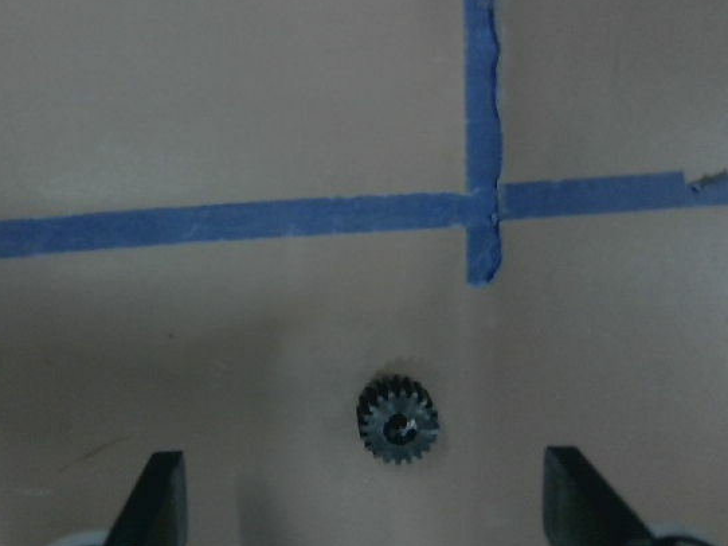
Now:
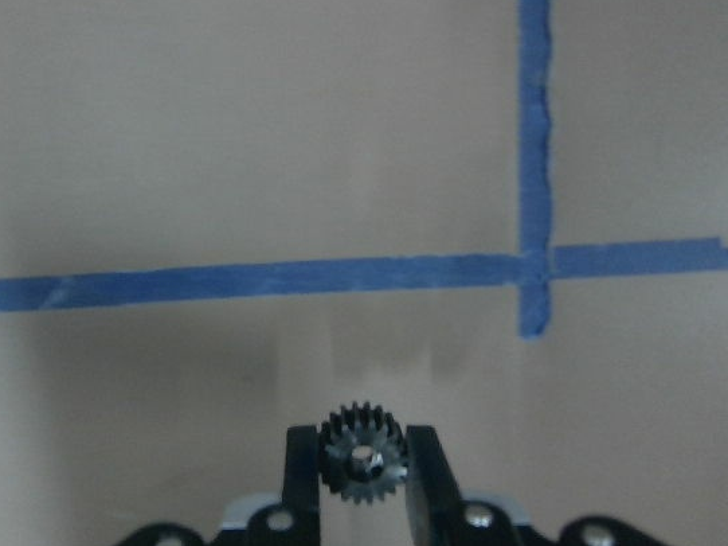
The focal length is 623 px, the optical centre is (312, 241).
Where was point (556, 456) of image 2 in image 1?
[513, 417]
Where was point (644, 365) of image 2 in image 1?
[604, 314]
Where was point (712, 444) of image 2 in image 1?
[681, 401]
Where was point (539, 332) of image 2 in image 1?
[489, 279]
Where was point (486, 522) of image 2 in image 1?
on the gripper
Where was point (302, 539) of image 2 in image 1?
on the gripper
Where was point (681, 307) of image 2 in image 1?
[643, 249]
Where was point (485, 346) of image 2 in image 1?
[432, 295]
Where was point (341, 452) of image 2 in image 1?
on the gripper
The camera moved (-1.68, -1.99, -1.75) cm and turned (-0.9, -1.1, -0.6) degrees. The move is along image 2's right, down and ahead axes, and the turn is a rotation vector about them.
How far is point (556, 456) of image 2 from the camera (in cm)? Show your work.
Same point in image 1: (513, 417)
Lens distortion: small
Without the rotation = (513, 417) rotated by (0.9, 1.1, 0.6) degrees = (524, 410)
Parallax in y = 410 − 456 = -46 px
Pixels from centre = 410 − 241 = 169 px
Depth = (focal length × move down − pixels from centre × move ahead) / parallax = (623 × (-1.99) − 169 × (-1.75)) / (-46) = (-1239.77 − (-295.75)) / (-46) = -944.02 / (-46) = 20.5 cm
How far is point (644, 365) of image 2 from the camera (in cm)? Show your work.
Same point in image 1: (604, 314)
Lens distortion: small
Without the rotation = (604, 314) rotated by (0.9, 1.1, 0.6) degrees = (617, 308)
Parallax in y = 308 − 365 = -57 px
Pixels from centre = 308 − 241 = 67 px
Depth = (focal length × move down − pixels from centre × move ahead) / parallax = (623 × (-1.99) − 67 × (-1.75)) / (-57) = (-1239.77 − (-117.25)) / (-57) = -1122.52 / (-57) = 19.7 cm
